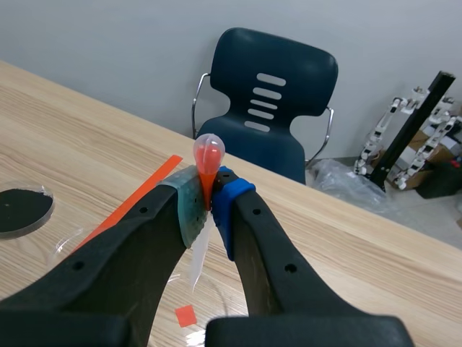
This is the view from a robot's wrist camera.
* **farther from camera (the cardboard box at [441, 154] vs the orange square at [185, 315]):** the cardboard box
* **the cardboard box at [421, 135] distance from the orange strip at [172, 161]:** 160 cm
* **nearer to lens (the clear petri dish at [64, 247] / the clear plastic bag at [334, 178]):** the clear petri dish
